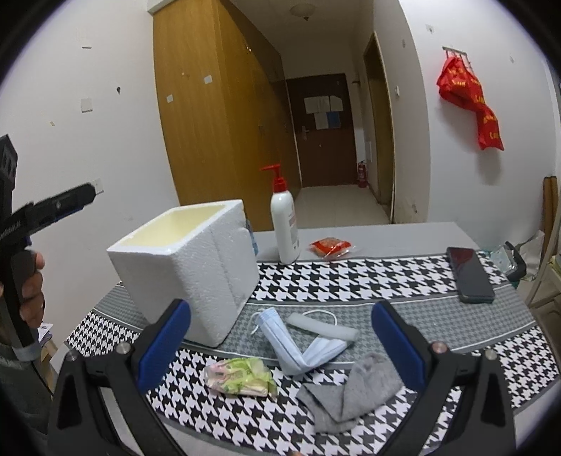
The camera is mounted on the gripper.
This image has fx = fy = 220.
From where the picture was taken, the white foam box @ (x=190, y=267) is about 22.7 centimetres away.
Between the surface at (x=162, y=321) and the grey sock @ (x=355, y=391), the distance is 18.6 centimetres.
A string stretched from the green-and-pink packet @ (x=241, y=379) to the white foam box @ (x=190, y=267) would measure 14.0 centimetres.
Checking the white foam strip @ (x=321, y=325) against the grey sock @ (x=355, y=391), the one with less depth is the grey sock.
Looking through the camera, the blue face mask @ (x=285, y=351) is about 21.3 centimetres away.
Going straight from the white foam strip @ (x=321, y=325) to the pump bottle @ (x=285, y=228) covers 20.3 centimetres.
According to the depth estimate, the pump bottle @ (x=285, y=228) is 41.8 centimetres from the camera.
